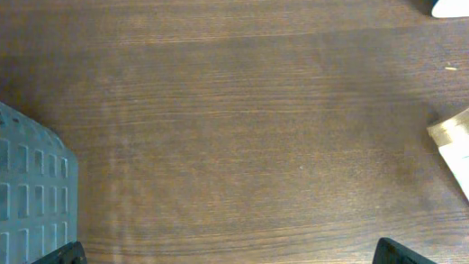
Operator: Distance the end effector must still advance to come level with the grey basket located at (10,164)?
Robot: I'd say 12.3 centimeters.
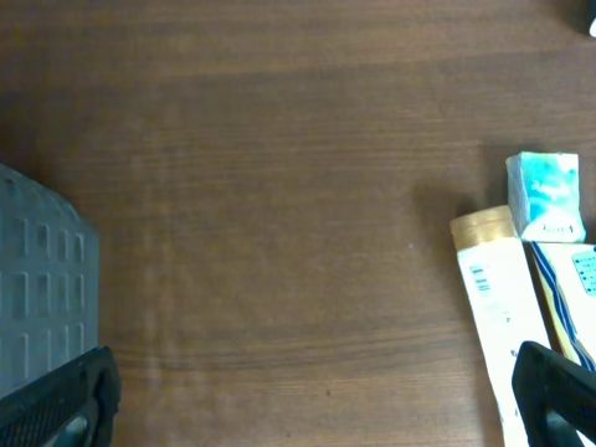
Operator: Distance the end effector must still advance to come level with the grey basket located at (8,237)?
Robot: I'd say 13.1 centimeters.
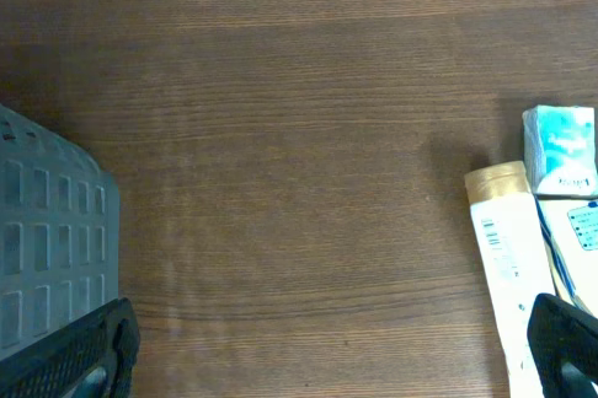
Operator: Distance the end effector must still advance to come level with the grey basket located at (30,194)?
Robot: I'd say 13.0 centimeters.
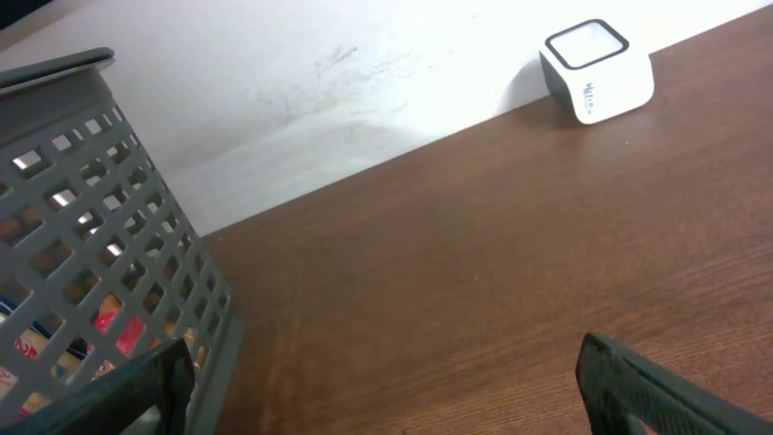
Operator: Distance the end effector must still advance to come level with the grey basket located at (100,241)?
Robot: I'd say 17.7 centimeters.
